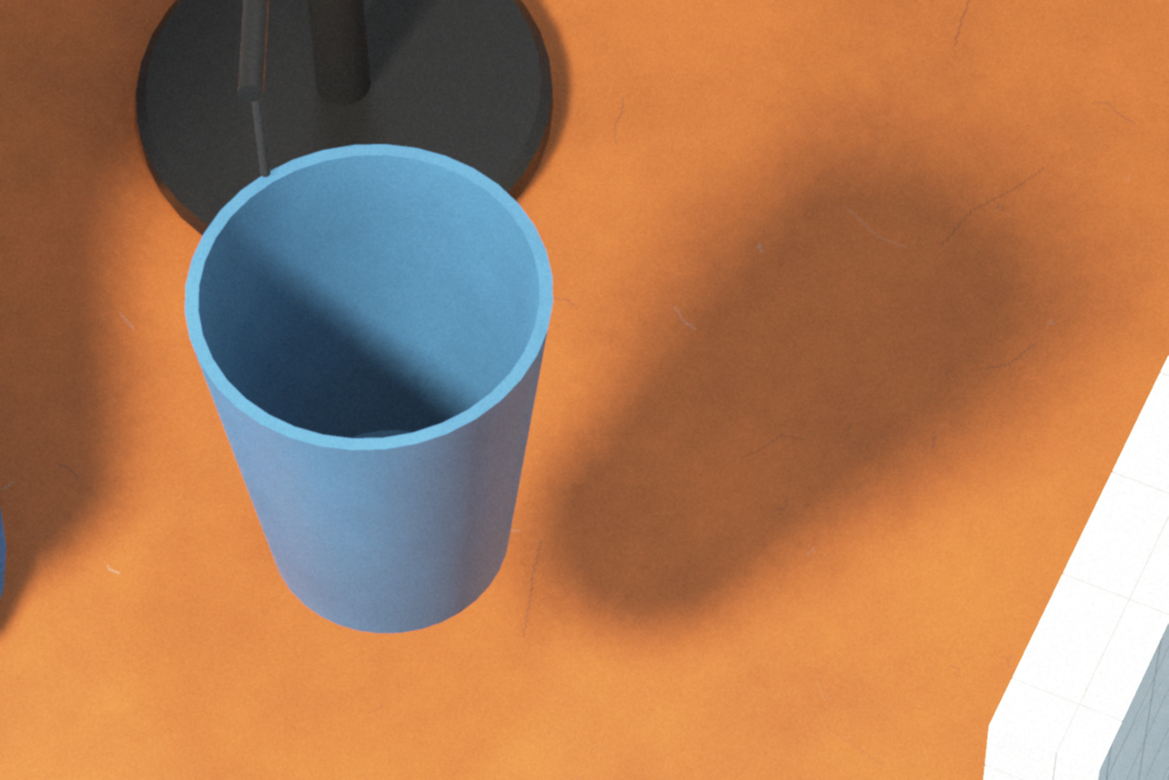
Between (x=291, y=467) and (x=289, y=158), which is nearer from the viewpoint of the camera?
(x=291, y=467)

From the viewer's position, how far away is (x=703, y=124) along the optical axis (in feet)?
4.611

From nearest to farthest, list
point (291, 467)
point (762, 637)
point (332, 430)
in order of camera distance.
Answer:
point (291, 467)
point (332, 430)
point (762, 637)

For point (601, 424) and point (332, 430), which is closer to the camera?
point (332, 430)

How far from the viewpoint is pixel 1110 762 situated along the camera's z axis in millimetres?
853

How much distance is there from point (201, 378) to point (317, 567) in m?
0.221

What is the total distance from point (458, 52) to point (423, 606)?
0.918 ft

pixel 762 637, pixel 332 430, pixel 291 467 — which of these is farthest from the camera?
pixel 762 637

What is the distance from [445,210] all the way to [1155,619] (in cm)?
31.6

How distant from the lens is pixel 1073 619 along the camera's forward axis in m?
0.859

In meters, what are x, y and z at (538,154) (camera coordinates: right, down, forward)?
(-0.013, -0.066, 1.391)

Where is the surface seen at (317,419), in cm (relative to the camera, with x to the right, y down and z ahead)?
(-6.4, 0.7, 118.9)

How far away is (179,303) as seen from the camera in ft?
4.512

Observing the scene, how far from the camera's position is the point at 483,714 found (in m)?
1.303

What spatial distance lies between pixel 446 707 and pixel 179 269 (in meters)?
0.159

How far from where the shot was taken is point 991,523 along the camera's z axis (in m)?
1.332

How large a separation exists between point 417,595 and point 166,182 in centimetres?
26.1

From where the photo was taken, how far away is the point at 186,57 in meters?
1.404

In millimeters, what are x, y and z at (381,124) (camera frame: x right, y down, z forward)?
(-57, -74, 1390)

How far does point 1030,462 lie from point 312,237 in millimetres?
275

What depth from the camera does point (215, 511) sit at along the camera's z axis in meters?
1.338

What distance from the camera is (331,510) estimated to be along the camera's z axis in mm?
1115

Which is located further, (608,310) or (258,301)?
(608,310)
